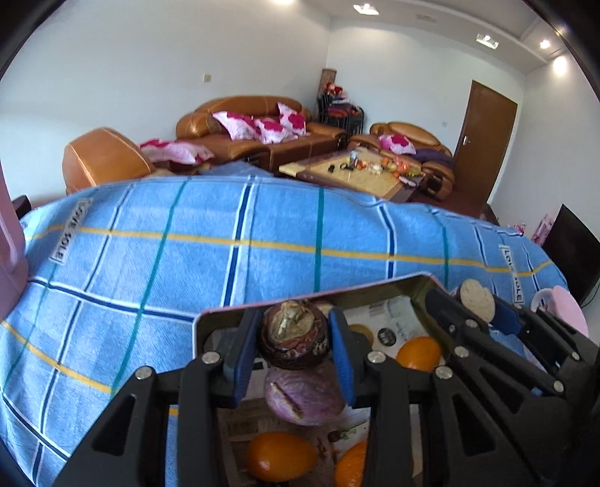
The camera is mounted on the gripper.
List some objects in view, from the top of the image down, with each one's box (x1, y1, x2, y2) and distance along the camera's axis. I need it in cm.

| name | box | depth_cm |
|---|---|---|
| brown leather sofa | [176, 96, 346, 174] | 177.1 |
| pink and white pillow | [278, 102, 307, 136] | 246.6 |
| pink and white pillow | [213, 111, 260, 140] | 178.9 |
| pink and white pillow | [254, 118, 298, 144] | 205.0 |
| brown leather sofa | [348, 122, 455, 201] | 237.7 |
| pink and white pillow | [379, 134, 416, 155] | 262.5 |
| pink and white pillow | [140, 139, 214, 166] | 98.6 |
| wooden coffee table | [279, 148, 423, 203] | 140.6 |

